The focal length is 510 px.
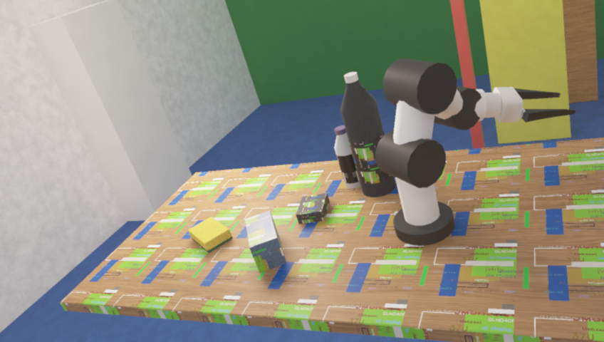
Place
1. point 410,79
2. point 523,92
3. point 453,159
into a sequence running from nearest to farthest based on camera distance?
point 410,79
point 523,92
point 453,159

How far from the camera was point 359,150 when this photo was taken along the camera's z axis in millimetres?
1219

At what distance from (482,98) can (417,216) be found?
0.336 m

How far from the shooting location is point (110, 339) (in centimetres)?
257.5

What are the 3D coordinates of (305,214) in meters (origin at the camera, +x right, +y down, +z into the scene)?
(0.010, 0.108, 1.241)

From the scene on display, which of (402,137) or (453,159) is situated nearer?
(402,137)

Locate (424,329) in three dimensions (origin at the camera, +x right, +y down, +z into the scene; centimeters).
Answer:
(20.7, 26.6, 85.0)

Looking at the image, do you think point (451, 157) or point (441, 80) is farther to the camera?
point (451, 157)

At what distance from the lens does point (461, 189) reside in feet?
3.907

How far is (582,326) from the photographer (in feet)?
2.500

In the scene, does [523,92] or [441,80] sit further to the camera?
[523,92]

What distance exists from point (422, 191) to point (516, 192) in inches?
10.05

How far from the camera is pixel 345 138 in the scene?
1.293 m

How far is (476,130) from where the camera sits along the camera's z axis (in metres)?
2.363

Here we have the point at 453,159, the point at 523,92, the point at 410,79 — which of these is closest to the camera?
the point at 410,79

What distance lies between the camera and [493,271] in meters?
0.919

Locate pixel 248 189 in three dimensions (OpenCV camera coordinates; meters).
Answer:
(-0.162, 0.055, 1.524)

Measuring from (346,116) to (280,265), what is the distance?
376 millimetres

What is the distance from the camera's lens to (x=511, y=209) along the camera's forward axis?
1.068m

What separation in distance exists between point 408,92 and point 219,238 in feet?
1.995

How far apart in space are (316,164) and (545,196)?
66.9 cm

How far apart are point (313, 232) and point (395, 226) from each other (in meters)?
0.219

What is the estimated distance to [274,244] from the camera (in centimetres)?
110.2
